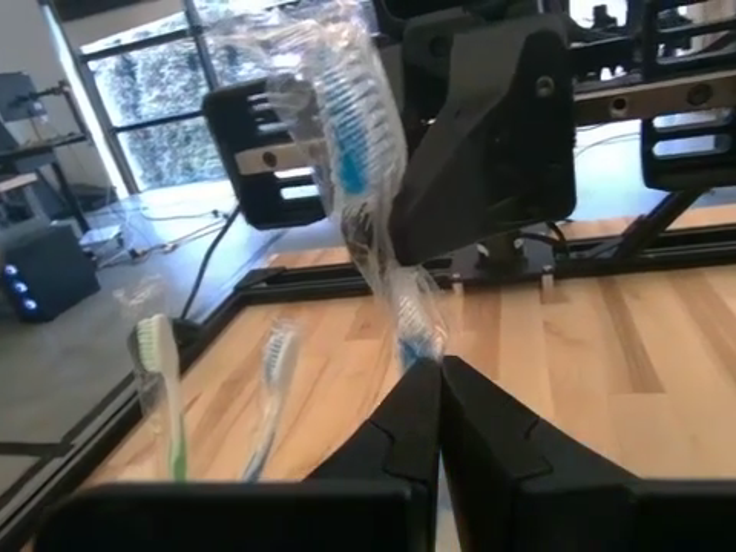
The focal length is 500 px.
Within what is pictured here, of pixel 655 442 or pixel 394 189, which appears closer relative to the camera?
pixel 394 189

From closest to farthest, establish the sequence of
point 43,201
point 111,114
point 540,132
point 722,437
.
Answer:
1. point 540,132
2. point 722,437
3. point 43,201
4. point 111,114

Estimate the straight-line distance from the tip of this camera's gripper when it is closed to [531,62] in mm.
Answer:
83

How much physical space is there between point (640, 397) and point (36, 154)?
441.1 cm

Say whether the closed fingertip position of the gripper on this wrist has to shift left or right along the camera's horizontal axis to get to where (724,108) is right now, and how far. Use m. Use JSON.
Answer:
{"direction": "right", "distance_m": 0.083}

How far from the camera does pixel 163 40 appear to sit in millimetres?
4574

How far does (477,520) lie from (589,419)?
348mm

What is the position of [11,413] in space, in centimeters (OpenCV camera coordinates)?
(-161.4, 62.3, 231.9)

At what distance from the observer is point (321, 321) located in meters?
0.628

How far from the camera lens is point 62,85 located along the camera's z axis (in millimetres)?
3992

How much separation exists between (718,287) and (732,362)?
135 mm

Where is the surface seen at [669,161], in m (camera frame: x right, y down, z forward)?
(0.096, -0.036, 0.152)

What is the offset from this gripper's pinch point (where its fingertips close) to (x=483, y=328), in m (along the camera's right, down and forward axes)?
(0.109, 0.037, 0.420)

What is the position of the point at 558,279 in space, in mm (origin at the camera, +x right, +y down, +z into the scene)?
(230, 5, 586)

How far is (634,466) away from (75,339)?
10.445 ft

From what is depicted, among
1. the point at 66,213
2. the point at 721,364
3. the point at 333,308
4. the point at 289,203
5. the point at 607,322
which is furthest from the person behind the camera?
the point at 66,213

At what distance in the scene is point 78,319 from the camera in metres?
3.171

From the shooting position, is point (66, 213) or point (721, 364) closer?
point (721, 364)

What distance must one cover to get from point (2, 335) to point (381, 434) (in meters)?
3.941

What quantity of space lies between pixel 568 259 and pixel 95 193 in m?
5.051

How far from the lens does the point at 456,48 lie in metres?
0.134

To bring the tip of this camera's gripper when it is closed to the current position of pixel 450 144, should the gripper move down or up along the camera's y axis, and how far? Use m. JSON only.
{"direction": "up", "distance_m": 0.050}

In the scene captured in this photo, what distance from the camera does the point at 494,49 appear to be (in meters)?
0.129

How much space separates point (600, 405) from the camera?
38.6cm

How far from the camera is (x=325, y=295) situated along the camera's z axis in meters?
0.683

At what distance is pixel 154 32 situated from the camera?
4571 millimetres

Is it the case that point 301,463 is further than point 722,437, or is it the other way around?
point 301,463
